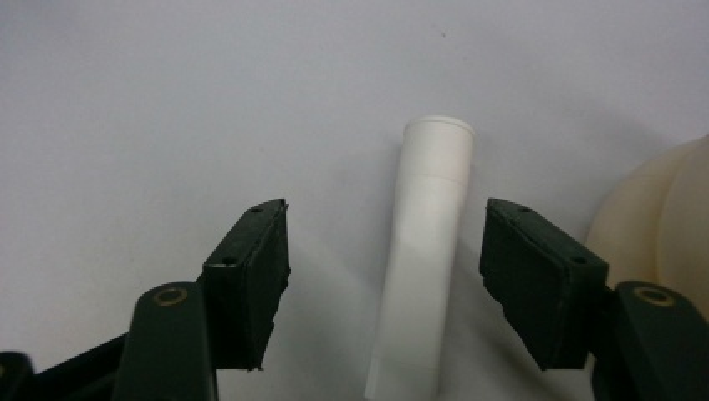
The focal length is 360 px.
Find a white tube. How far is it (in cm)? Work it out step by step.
Pixel: (427, 251)
Edges: (390, 255), (451, 264)
Size in the image = sqrt((451 - 390)^2 + (264 - 255)^2) = 62 px
Actual size ≈ 1.8 cm
Depth = focal length * actual size / size in the image = 360 * 1.8 / 62 = 10.5 cm
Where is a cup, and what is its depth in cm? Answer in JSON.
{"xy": [669, 226], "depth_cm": 8.3}
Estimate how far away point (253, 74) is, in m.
0.16
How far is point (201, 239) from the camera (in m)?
0.14
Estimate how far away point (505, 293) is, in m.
0.09
